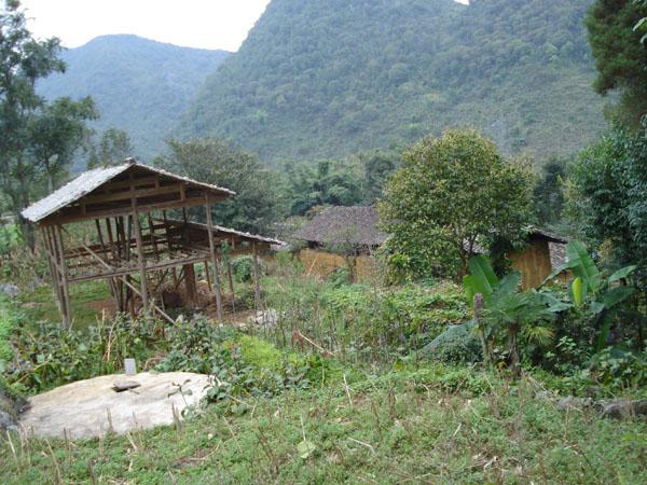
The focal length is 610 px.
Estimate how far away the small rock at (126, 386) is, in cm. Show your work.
Edge pixels: (111, 388), (140, 383)
Real size ~ 31.4 cm
Apparent size = sqrt((140 - 111)**2 + (388 - 383)**2) = 29 px
Depth = focal length * real size / apparent size = 610 * 31.4 / 29 = 660.5 cm
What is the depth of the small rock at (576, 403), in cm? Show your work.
Edge pixels: (556, 401), (592, 403)
Real size ~ 27.6 cm
Apparent size = sqrt((592 - 556)**2 + (403 - 401)**2) = 36 px
Depth = focal length * real size / apparent size = 610 * 27.6 / 36 = 467.7 cm
